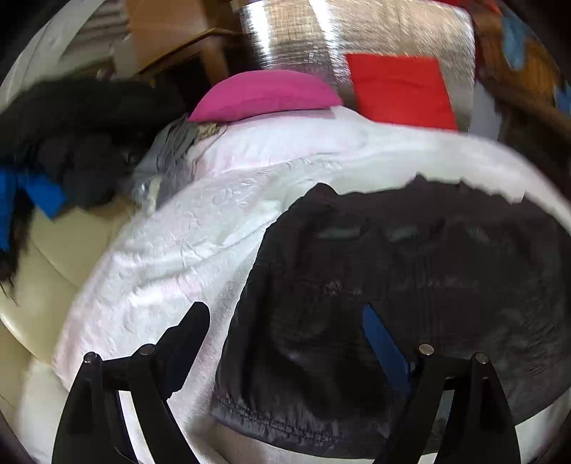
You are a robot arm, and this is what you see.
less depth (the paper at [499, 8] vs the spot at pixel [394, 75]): paper not found
